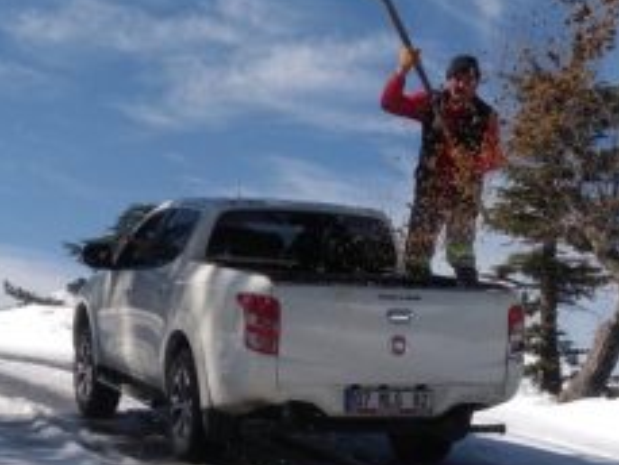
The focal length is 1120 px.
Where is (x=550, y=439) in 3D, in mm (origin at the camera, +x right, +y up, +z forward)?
(2296, -1969, 10450)

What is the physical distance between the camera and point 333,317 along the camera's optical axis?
691cm

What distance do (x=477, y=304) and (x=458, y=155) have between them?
17.9ft

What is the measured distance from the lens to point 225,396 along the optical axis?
705 centimetres

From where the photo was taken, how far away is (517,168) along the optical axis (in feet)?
60.8

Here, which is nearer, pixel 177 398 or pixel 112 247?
pixel 177 398

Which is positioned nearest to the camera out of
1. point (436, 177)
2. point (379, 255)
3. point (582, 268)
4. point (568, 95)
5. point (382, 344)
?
point (382, 344)

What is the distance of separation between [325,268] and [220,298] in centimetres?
150

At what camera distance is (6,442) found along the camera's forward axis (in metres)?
8.19

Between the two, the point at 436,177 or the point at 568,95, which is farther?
the point at 568,95

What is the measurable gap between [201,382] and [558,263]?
1548 cm

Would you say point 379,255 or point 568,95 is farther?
point 568,95

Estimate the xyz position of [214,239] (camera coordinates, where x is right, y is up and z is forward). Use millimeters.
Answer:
(-683, -58, 8193)

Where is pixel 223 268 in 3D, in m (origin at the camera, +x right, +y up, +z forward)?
(-0.56, -0.24, 7.31)

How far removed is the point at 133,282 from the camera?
912 centimetres

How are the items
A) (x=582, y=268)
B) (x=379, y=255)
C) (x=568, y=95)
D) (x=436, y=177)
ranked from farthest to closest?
(x=582, y=268) → (x=568, y=95) → (x=436, y=177) → (x=379, y=255)

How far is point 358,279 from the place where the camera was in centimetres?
713

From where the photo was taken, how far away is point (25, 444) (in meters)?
8.09

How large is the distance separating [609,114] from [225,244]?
11.3 metres

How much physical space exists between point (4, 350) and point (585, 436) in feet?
40.0

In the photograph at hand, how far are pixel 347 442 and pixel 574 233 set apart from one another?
31.0 feet

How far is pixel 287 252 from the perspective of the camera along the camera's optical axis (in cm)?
850

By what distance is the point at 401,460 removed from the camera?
839cm
